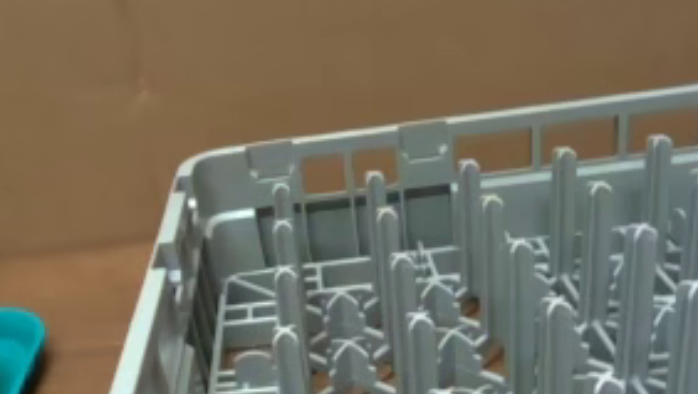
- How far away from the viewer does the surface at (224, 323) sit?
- 17.9 in
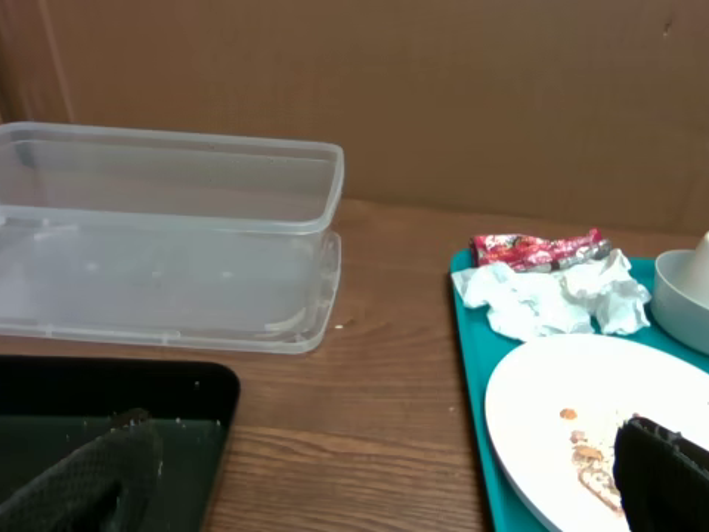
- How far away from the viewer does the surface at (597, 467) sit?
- 10.7 in
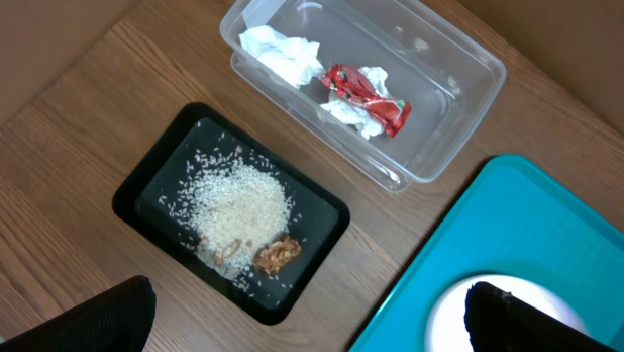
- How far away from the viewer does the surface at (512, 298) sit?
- 3.1 in
